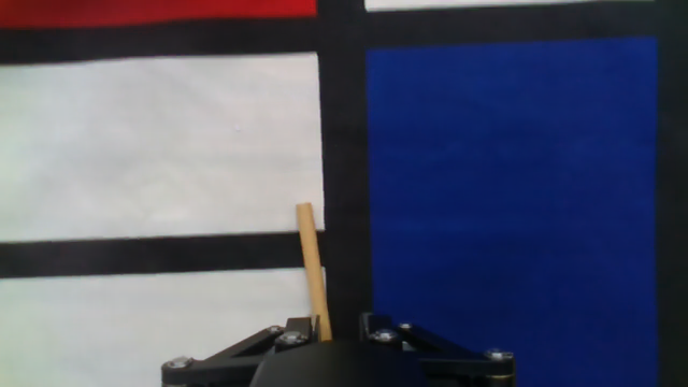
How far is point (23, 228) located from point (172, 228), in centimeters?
8.4
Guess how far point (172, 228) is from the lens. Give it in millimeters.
274
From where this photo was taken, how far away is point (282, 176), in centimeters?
27.2
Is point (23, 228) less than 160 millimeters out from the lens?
No.
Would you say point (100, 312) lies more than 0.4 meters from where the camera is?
No.
